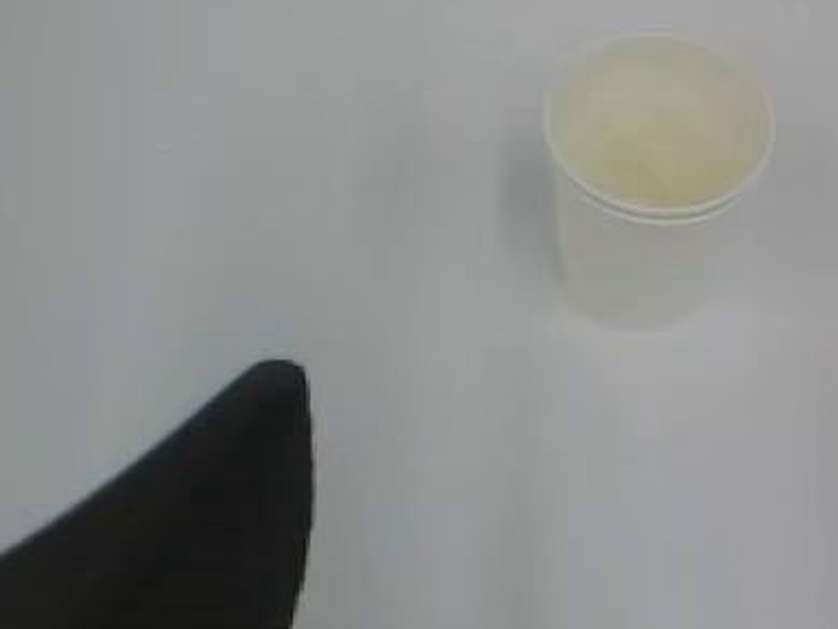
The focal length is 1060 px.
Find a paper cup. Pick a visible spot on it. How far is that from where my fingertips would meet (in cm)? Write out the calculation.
Where the fingertips would meet: pixel (588, 437), depth ~ 12.0 cm
Paper cup: pixel (658, 128), depth ~ 35.5 cm
Ahead = object depth - fingertip depth = 35.5 - 12.0 = 23.5 cm
Right of the fingertips ~ 2.8 cm
Down from the fingertips ~ -4.2 cm
Straight-line distance = sqrt(ahead**2 + right**2 + down**2) = sqrt(23.5**2 + 2.8**2 + (-4.2)**2) = 24.0 cm
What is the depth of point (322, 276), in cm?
39.2
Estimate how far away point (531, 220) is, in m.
0.42
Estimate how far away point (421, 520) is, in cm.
33.5
